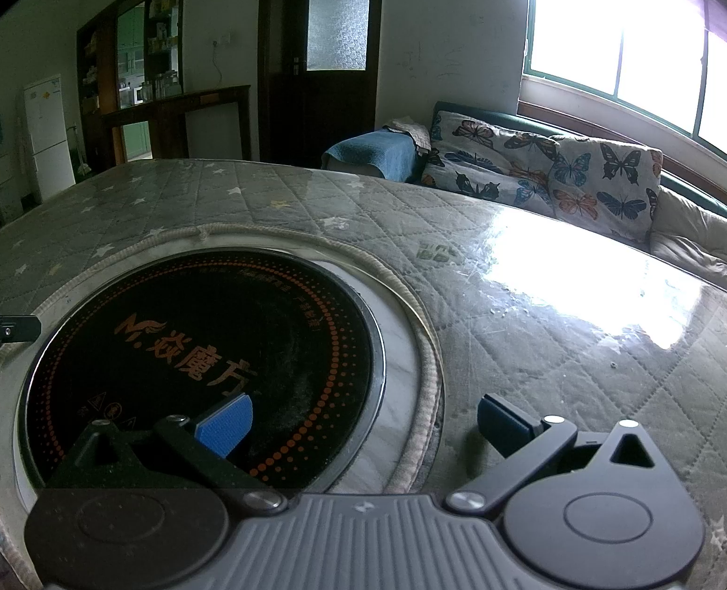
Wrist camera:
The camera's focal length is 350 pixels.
[request] Need depth of the sofa located at 551,178 from the camera.
[reply] 1359 millimeters
[request] Need depth of the surface at 537,233 from the camera.
[reply] 342 millimeters
[request] Need depth of the surface at 424,355 from the camera.
[reply] 190 millimeters
[request] Need depth of the blue cover located at 369,148 from the camera.
[reply] 1166 millimeters
[request] Need depth of the cooktop located at 201,365 from the camera.
[reply] 177 millimeters
